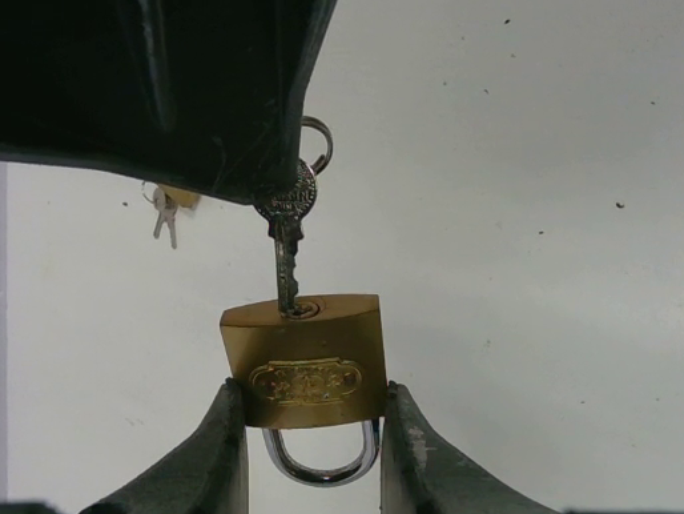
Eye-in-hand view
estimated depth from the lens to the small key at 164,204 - 46 centimeters
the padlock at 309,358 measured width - 4 centimeters
